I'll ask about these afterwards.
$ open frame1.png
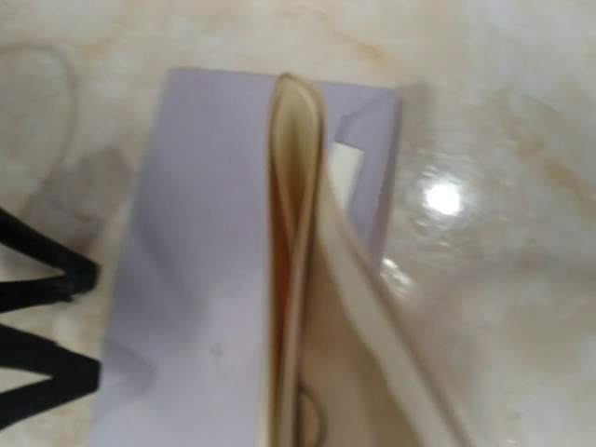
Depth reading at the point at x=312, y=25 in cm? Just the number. 20.8
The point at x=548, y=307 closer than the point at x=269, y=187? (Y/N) Y
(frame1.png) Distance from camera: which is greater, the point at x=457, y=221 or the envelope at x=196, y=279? envelope at x=196, y=279
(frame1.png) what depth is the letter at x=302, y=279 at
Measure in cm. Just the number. 19.1
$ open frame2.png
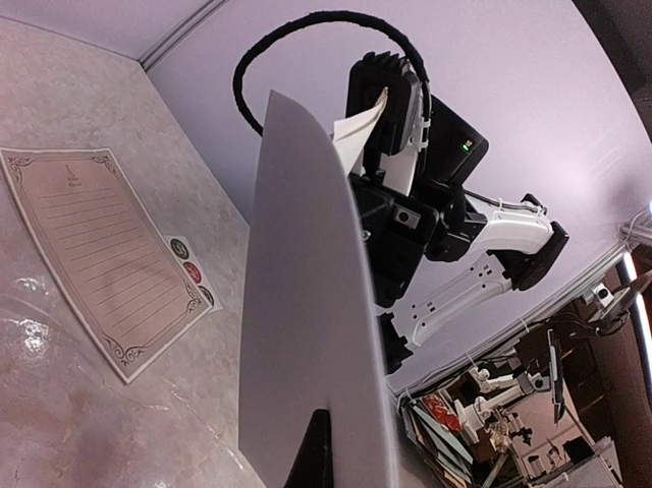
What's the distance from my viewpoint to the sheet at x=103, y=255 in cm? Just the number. 31.3
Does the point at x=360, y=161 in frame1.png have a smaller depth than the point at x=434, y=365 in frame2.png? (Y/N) Y
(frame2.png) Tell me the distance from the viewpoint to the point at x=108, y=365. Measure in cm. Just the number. 24.8
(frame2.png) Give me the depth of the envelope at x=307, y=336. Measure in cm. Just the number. 10.4
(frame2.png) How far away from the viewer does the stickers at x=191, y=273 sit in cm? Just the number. 43.9
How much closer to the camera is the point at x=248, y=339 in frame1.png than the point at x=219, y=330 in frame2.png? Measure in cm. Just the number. 22.3
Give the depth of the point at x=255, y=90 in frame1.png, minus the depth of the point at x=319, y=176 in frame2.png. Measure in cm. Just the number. 10.2
